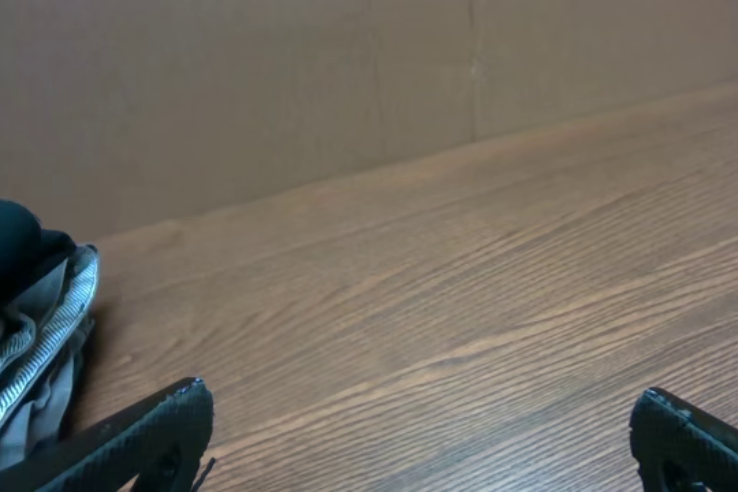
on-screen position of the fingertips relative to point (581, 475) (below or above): above
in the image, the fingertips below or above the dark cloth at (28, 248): below
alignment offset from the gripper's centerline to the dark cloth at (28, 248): left: 236 mm / down: 43 mm
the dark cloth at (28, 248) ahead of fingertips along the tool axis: 163 mm
